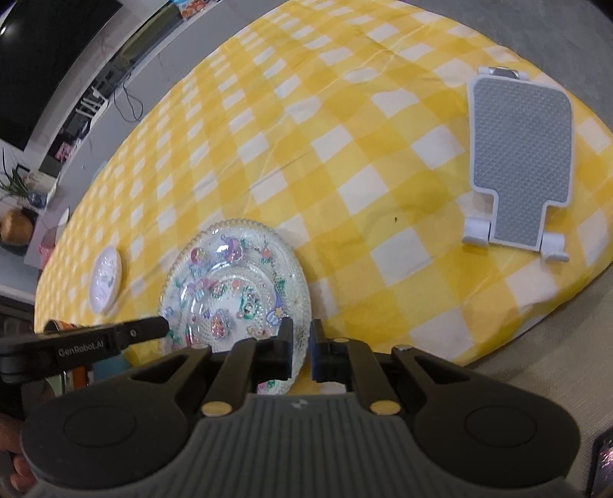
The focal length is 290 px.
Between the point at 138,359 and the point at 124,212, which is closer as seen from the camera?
the point at 138,359

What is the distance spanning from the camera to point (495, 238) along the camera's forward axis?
5.47 inches

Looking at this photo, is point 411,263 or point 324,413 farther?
point 411,263

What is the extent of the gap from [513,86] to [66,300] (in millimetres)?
712

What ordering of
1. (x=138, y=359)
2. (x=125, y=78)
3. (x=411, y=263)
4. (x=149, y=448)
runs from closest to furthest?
(x=149, y=448) < (x=411, y=263) < (x=138, y=359) < (x=125, y=78)

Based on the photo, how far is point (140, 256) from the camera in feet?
1.025

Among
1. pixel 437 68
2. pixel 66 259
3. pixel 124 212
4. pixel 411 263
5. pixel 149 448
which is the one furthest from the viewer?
pixel 66 259

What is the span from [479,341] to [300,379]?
0.356ft

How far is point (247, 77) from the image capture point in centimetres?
32.4

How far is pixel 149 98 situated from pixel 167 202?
153.4cm

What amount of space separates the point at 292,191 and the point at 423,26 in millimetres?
243

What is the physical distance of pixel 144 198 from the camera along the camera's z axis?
0.351m

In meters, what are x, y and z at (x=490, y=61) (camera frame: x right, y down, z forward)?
(0.166, -0.174, 0.168)

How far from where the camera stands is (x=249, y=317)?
0.607 feet

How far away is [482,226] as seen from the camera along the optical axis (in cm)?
14.3

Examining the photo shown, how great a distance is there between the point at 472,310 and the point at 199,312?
18.7 centimetres

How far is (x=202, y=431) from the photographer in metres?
0.047

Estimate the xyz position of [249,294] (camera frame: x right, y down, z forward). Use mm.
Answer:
(-35, 24, 190)

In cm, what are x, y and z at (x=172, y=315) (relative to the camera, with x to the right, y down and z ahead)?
(-10.6, 4.7, 21.6)

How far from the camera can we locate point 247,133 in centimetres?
27.9

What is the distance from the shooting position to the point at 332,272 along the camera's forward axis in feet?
0.623

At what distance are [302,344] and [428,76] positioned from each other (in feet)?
0.769
